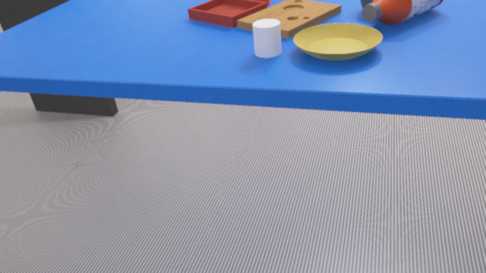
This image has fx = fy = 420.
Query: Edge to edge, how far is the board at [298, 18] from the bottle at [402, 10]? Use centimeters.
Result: 8.0 centimeters
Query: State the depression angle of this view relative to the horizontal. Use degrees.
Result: 33 deg
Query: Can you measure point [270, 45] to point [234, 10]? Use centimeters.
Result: 27.2 centimeters
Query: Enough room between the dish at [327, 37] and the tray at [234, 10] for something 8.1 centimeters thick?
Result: yep
